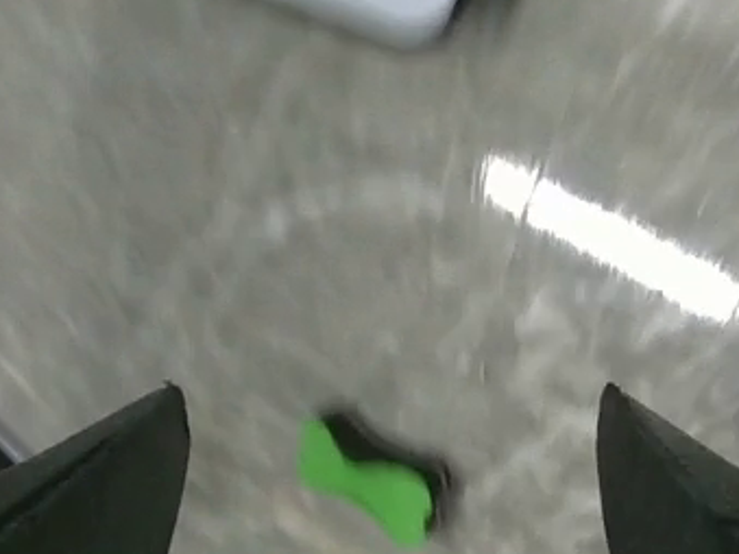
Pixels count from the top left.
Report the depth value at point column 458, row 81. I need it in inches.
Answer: Approximately 12.6 inches.
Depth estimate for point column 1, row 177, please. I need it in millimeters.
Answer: Somewhere near 544 millimeters.
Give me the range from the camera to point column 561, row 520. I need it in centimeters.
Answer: Its depth is about 33.3 centimeters.
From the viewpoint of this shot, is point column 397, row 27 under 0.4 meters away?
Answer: Yes
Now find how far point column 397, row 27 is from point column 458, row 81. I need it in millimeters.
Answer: Estimated: 40 millimeters.
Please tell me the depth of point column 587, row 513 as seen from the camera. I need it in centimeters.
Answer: Around 32.5 centimeters.
